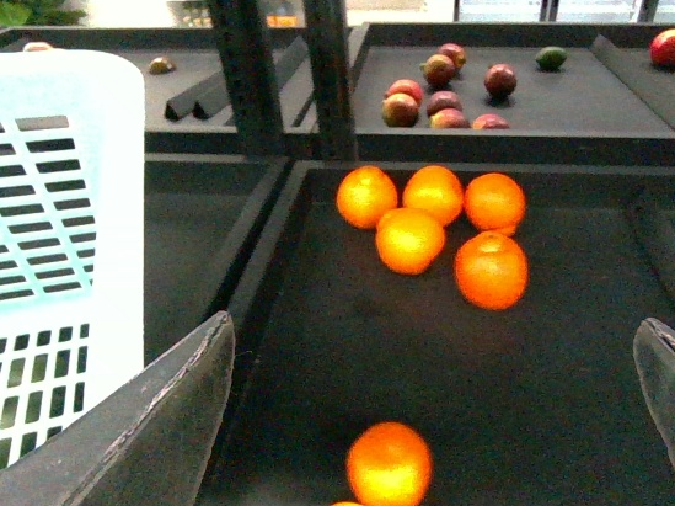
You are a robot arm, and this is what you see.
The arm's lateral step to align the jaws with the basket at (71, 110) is 199mm left.
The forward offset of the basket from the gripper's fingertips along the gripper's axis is 206mm.
